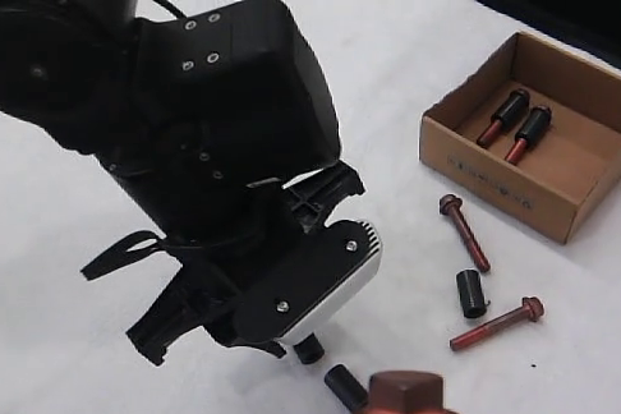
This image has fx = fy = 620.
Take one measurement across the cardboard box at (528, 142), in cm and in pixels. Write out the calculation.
Real span ≈ 15.4 cm
Opposite edges: (492, 206), (578, 56)
Span in pixels = √((578 − 492)² + (206 − 56)²) = 173 px
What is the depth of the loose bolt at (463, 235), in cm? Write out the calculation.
Real span ≈ 6.7 cm
Opposite edges: (446, 195), (478, 270)
Span in pixels = √((478 − 446)² + (270 − 195)²) = 82 px
Distance = focal length × real span ÷ span in pixels = 620 × 6.7 ÷ 82 = 50.7 cm
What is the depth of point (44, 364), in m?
0.443
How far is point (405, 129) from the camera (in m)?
0.559
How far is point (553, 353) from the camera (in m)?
0.449
